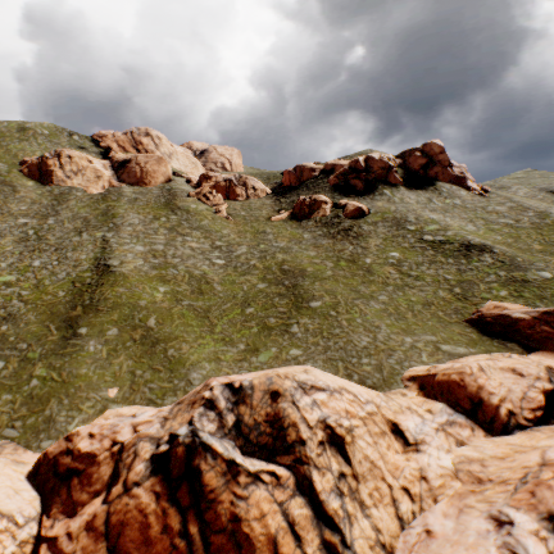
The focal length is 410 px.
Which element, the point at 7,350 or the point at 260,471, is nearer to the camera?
the point at 260,471

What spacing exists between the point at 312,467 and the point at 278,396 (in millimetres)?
3499

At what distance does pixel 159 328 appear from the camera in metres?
36.3

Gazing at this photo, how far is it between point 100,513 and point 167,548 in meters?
3.37

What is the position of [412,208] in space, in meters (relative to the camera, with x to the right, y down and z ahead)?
(19.27, -10.16, 58.87)

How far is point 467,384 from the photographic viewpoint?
26362mm

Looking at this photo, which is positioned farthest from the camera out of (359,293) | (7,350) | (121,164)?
(121,164)

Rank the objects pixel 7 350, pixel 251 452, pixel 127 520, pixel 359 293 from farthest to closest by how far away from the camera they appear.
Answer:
pixel 359 293, pixel 7 350, pixel 251 452, pixel 127 520

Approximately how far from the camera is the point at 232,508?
57.9 feet

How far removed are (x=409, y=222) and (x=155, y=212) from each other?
35.6 metres

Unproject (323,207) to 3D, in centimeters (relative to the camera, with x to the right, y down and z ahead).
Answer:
(686, -1069, 6047)

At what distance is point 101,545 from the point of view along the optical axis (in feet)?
58.0

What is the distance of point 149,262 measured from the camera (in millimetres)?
46176

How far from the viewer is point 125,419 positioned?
2217 centimetres

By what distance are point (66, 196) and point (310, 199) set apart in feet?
124

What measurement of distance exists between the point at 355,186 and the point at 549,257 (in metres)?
27.3

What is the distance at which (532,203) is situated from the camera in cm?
6288

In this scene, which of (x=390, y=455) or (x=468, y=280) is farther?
(x=468, y=280)

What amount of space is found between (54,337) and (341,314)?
81.3ft

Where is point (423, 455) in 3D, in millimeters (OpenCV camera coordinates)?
(7429, 8917, 22643)

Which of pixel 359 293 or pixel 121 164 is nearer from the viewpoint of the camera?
pixel 359 293

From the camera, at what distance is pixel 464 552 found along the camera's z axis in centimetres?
1695

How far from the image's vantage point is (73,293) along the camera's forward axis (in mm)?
40936
